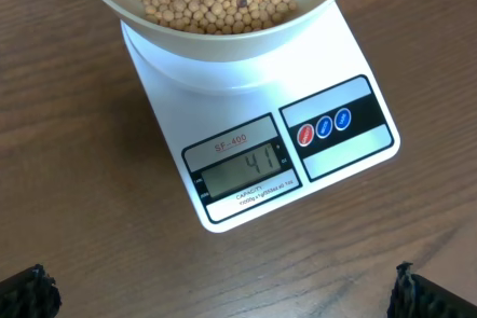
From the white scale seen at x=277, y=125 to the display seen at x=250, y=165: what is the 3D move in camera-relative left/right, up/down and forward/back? Left 1.9 centimetres, down 2.8 centimetres, back 0.2 centimetres
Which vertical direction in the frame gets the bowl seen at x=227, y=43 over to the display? Down
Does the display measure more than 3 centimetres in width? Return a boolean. False
